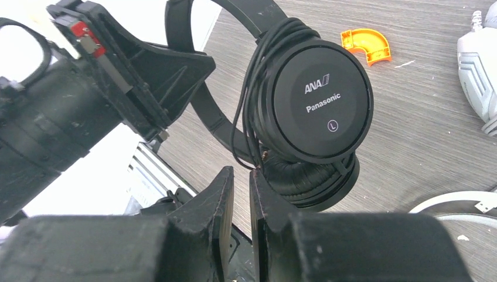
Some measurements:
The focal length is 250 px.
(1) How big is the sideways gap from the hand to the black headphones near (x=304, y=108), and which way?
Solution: 3.5 cm to the right
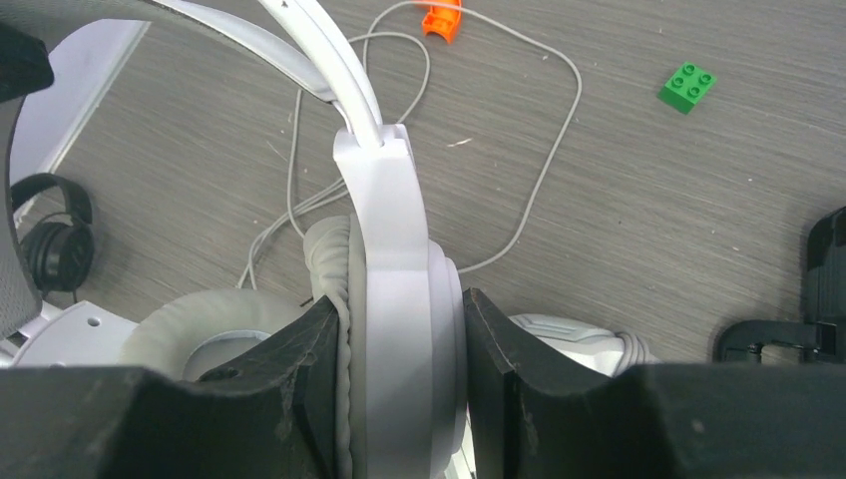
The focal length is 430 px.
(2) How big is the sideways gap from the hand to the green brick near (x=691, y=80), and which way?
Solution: 24.8 cm to the right
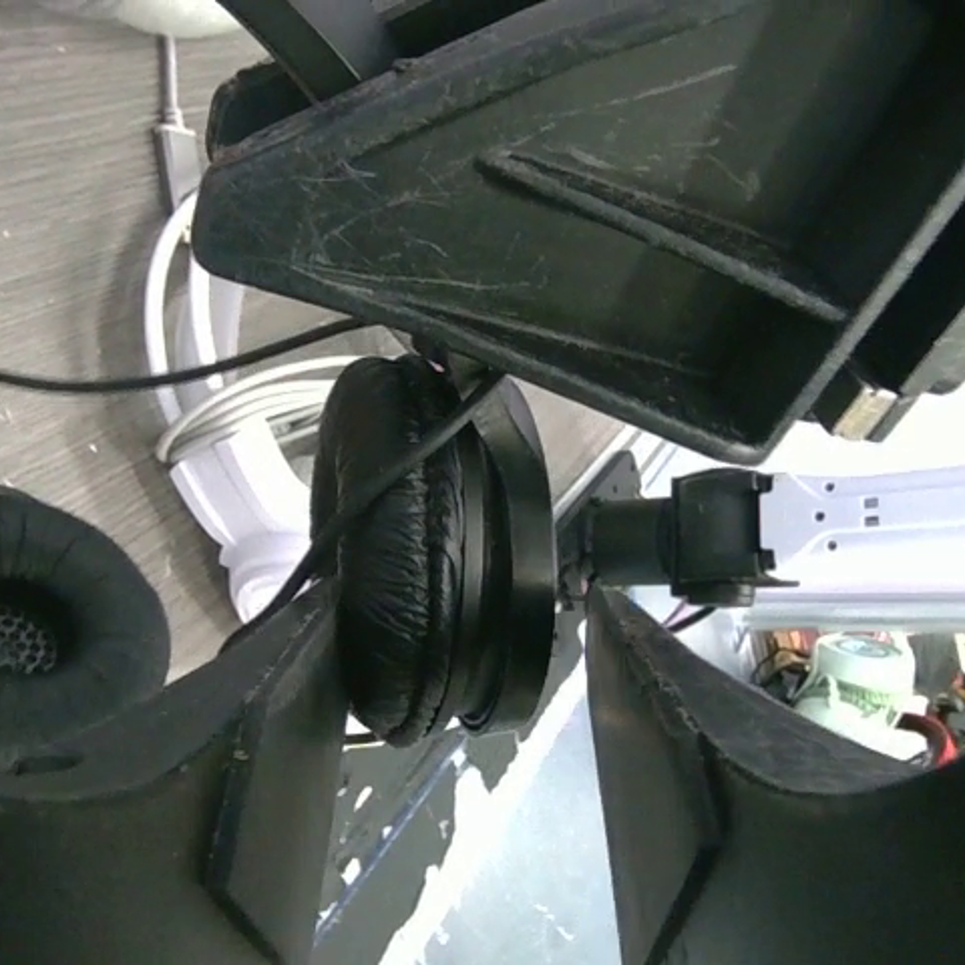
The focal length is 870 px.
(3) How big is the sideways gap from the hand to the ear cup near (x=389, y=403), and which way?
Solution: 1.2 cm to the left
